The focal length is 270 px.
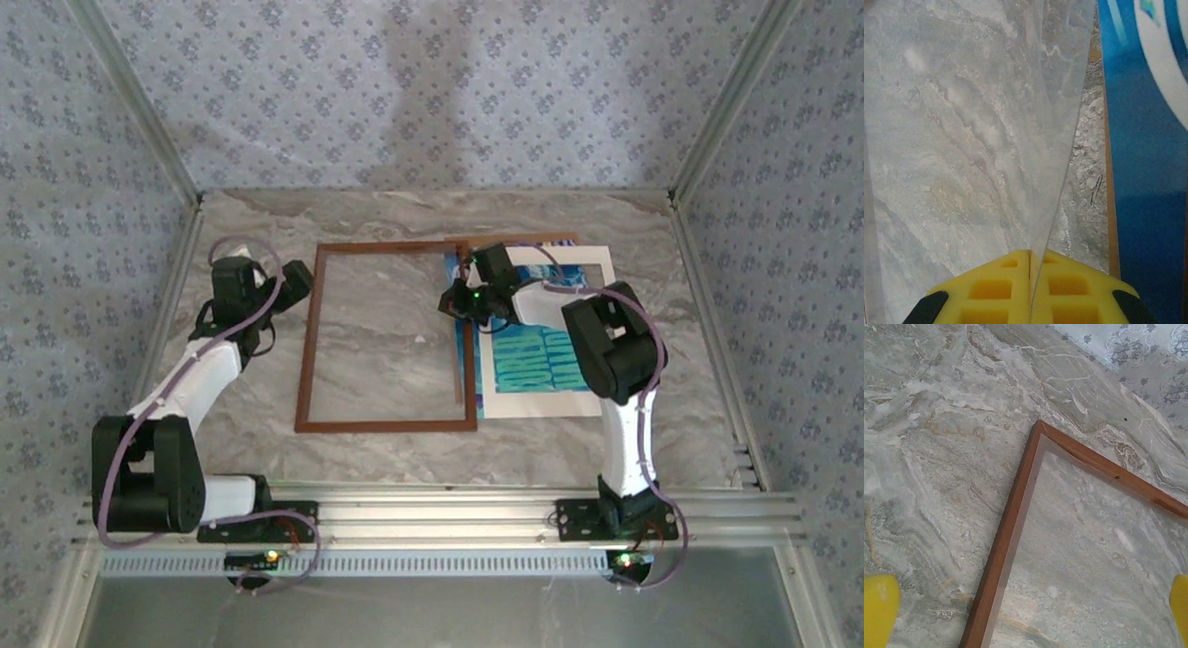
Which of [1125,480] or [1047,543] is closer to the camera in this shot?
[1047,543]

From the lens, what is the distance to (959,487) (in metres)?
0.24

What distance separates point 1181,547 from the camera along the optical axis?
0.35 meters

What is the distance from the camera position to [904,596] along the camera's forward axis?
0.19 meters

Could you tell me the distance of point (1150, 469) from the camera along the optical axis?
0.38 meters

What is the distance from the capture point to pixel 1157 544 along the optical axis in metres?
0.33

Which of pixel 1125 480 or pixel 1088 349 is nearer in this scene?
pixel 1125 480

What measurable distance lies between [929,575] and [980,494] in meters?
0.08

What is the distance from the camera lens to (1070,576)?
0.26 meters

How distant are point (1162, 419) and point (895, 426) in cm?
40.4

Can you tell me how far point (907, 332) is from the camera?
0.28 metres

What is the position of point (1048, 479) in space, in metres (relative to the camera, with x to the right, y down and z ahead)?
(0.024, -0.007, 0.292)

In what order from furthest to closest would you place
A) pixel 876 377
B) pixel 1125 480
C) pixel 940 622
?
1. pixel 1125 480
2. pixel 876 377
3. pixel 940 622

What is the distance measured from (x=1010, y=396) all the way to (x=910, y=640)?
0.819ft

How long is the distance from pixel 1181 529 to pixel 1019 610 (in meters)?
0.26

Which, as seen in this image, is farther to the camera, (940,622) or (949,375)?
(949,375)

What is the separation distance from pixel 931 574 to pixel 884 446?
111mm

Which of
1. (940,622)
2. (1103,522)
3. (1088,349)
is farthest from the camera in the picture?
(1088,349)

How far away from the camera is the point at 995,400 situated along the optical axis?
0.977 feet

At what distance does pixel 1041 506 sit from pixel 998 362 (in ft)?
0.59

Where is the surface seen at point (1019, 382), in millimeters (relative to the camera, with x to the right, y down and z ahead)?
(-7, -123, 325)

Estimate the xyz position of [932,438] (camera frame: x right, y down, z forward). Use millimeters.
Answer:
(-85, -43, 248)

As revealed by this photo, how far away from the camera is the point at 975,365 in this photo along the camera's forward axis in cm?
30.2
